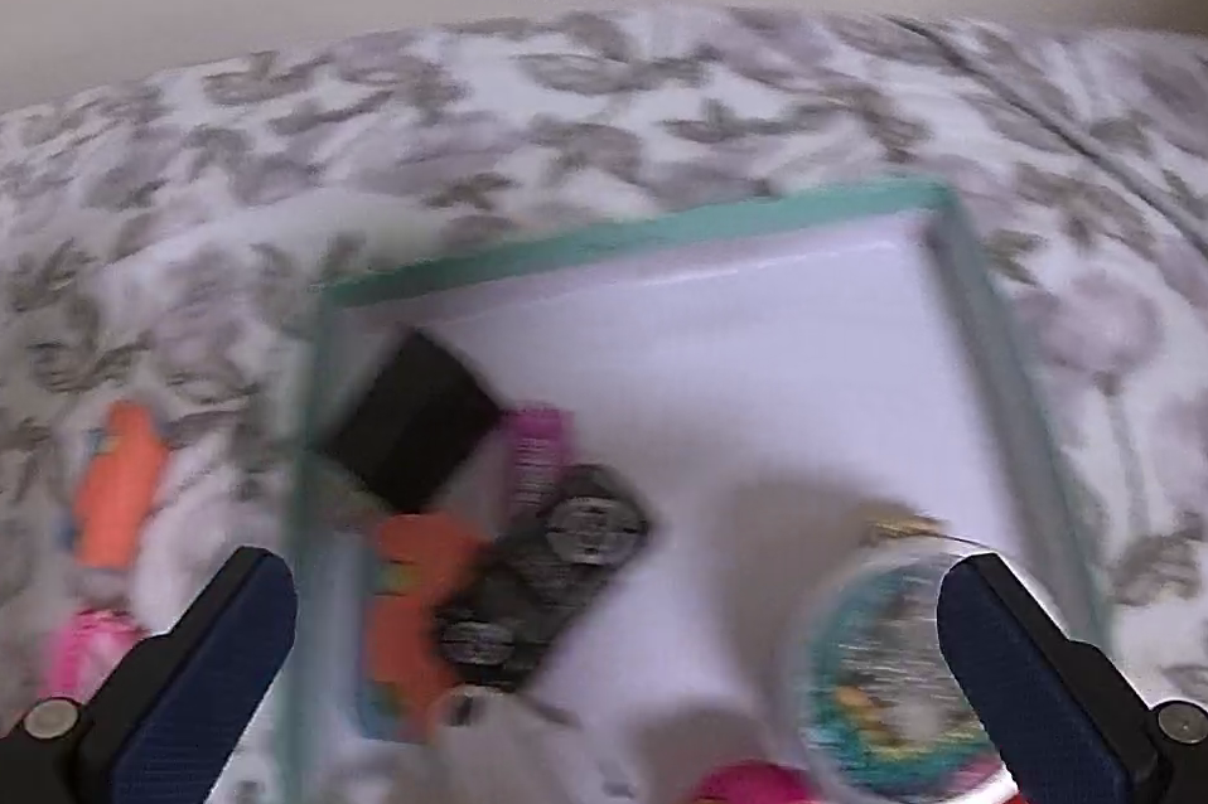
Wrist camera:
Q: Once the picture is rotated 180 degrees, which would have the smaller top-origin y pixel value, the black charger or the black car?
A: the black car
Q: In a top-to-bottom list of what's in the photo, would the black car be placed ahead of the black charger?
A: no
